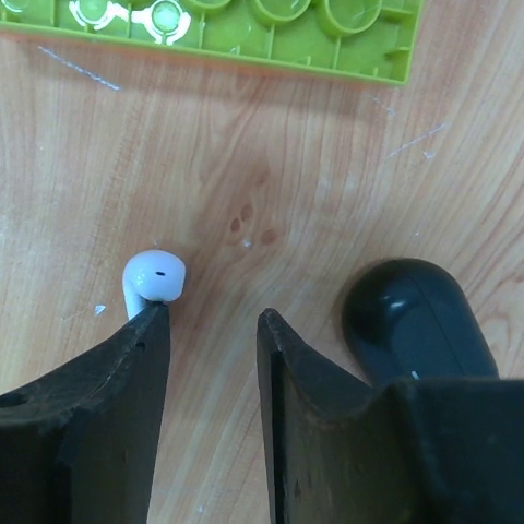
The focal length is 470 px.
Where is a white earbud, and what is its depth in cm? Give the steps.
Pixel: (155, 270)
Edges: (123, 291), (184, 263)
Size in pixels = √((184 − 123)² + (291 − 263)²) = 67 px
Physical size ≈ 2.1 cm
Distance = focal length × physical size ÷ size in pixels = 470 × 2.1 ÷ 67 = 14.7 cm
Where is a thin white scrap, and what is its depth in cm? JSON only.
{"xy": [62, 60], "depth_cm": 12.7}
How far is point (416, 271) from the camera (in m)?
0.142
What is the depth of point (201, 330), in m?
0.155
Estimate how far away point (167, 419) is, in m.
0.164
